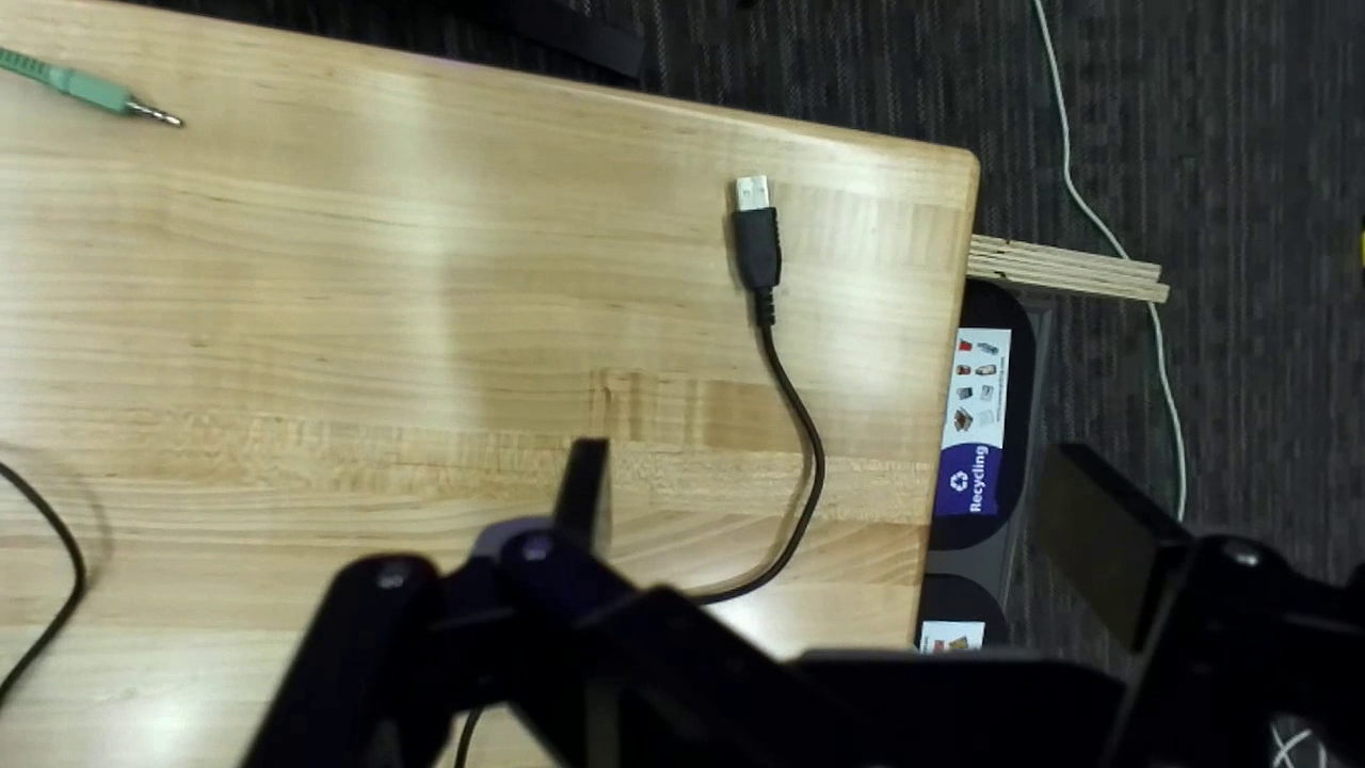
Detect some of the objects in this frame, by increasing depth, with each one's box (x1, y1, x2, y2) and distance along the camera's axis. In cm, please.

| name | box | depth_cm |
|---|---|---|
| green audio jack | [0, 47, 183, 127] | 24.8 |
| black USB cable | [453, 176, 825, 768] | 29.3 |

